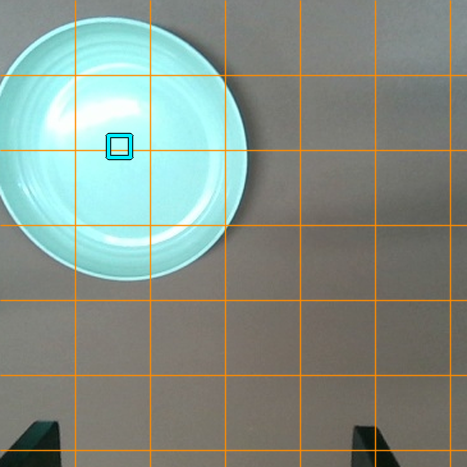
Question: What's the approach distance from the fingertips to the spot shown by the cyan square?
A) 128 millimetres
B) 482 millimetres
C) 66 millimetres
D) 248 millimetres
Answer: D) 248 millimetres

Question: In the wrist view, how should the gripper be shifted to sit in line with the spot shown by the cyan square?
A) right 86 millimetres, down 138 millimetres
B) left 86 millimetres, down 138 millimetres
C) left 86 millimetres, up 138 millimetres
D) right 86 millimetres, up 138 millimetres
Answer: C) left 86 millimetres, up 138 millimetres

